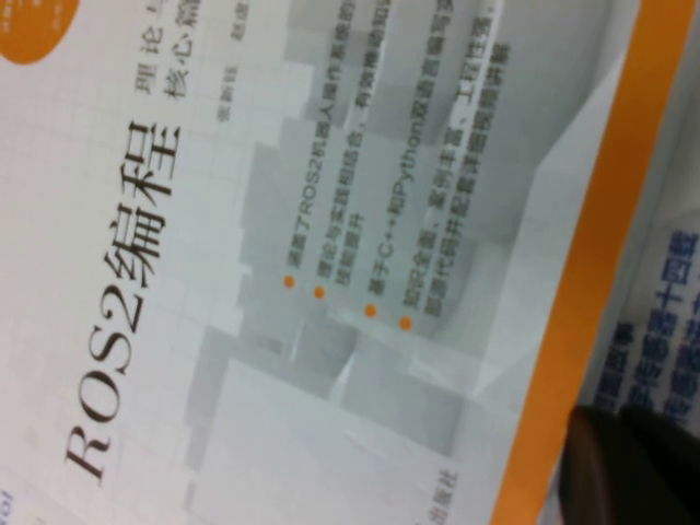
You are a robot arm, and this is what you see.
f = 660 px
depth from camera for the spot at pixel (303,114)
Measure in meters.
0.146 m.
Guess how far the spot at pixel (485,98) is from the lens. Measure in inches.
4.9 in.
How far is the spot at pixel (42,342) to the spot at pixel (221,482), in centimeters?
7.3 cm.
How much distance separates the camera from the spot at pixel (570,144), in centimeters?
11.8 cm.
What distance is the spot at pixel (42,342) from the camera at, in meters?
0.192 m.
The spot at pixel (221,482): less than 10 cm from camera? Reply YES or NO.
NO.
